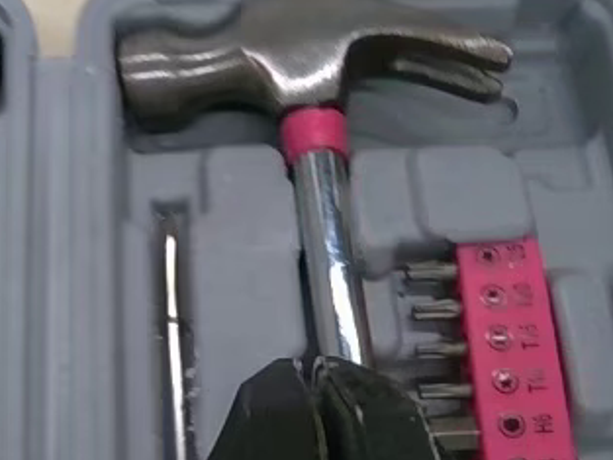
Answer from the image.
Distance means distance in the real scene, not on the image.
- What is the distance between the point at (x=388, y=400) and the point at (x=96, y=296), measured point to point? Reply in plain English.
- Straight-line distance, the point at (x=388, y=400) to the point at (x=96, y=296): 7.0 cm.
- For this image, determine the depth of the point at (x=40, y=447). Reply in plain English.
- The distance from the camera to the point at (x=40, y=447) is 12.0 cm.
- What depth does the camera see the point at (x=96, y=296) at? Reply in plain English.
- The point at (x=96, y=296) has a depth from the camera of 13.1 cm.
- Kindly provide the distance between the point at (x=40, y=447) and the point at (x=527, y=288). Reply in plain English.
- Measured in 3D, the distance from the point at (x=40, y=447) to the point at (x=527, y=288) is 9.0 cm.
